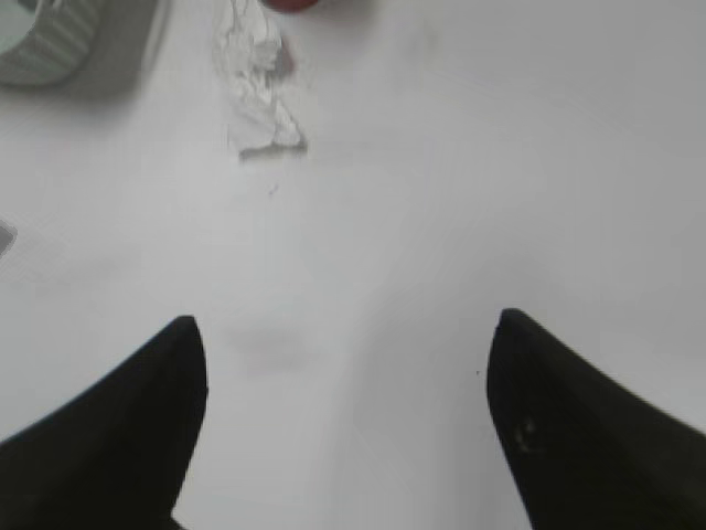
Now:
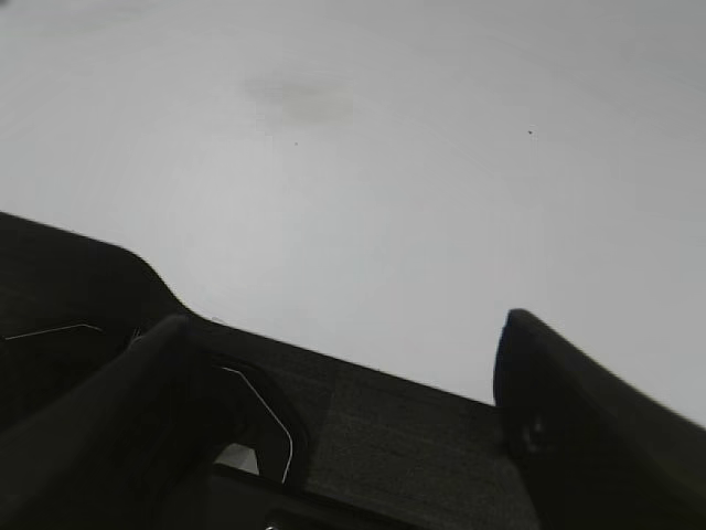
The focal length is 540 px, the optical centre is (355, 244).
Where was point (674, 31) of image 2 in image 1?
[607, 275]
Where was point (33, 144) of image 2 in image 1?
[46, 404]
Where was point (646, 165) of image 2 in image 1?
hidden
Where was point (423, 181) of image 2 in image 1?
[383, 422]
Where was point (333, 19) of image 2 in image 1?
[305, 273]
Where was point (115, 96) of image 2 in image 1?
[113, 357]
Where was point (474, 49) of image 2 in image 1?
[430, 298]
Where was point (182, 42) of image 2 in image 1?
[169, 302]
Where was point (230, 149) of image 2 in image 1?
[218, 401]
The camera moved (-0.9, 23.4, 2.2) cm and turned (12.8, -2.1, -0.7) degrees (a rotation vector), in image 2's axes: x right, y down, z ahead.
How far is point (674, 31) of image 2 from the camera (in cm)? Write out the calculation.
Match in image 1: (607, 275)
Lens distortion: small
With the camera's turn undone = (607, 275) rotated by (-12.8, 2.1, 0.7) degrees = (641, 405)
Disparity in y = 405 − 31 = 374 px
Pixels from centre = 405 − 244 = 161 px
Depth = (focal length × move down − pixels from centre × move ahead) ÷ disparity = (540 × 23.4 − 161 × 2.2) ÷ 374 = (12636 − 354.2) ÷ 374 = 12281.8 ÷ 374 = 32.8 cm
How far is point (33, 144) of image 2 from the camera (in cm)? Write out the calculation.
Match in image 1: (46, 404)
Lens distortion: small
With the camera's turn undone = (46, 404) rotated by (-12.8, 2.1, 0.7) degrees = (41, 538)
Disparity in y = 538 − 144 = 394 px
Pixels from centre = 538 − 244 = 294 px
Depth = (focal length × move down − pixels from centre × move ahead) ÷ disparity = (540 × 23.4 − 294 × 2.2) ÷ 394 = (12636 − 646.8) ÷ 394 = 11989.2 ÷ 394 = 30.4 cm
